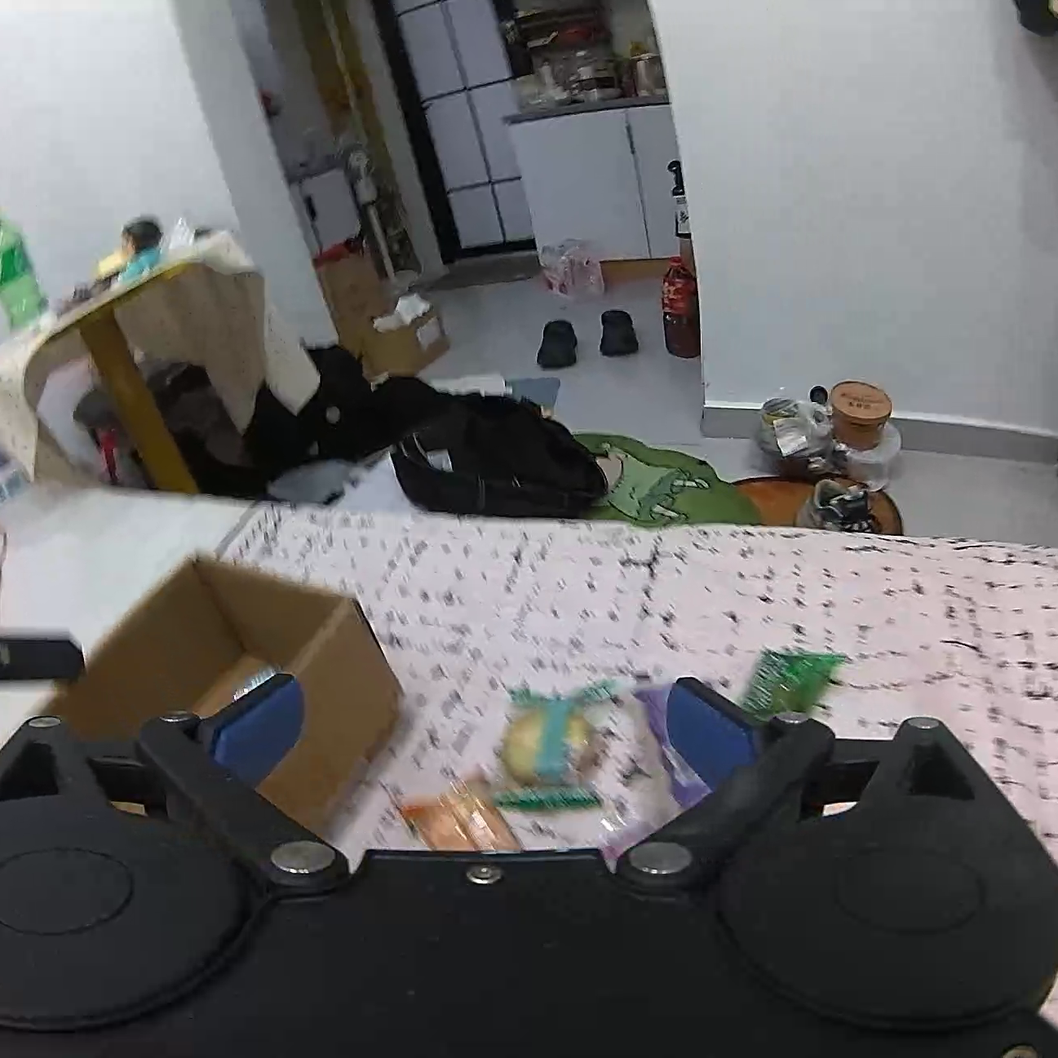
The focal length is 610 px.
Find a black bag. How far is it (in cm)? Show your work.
Position in the image: (491, 455)
Opposite edges: (393, 450), (594, 461)
Span in pixels = √((594 − 393)² + (461 − 450)²) = 201 px
Physical span ≈ 38.8 cm
Depth = focal length × physical span ÷ span in pixels = 610 × 38.8 ÷ 201 = 117.8 cm
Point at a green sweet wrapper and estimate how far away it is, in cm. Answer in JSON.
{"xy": [785, 680], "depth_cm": 27.0}
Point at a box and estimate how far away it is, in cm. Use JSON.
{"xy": [214, 625], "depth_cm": 40.3}
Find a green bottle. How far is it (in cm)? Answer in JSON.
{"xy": [6, 257], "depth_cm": 67.9}
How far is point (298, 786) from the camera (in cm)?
27.6
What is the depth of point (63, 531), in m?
0.70
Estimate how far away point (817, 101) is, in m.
0.77
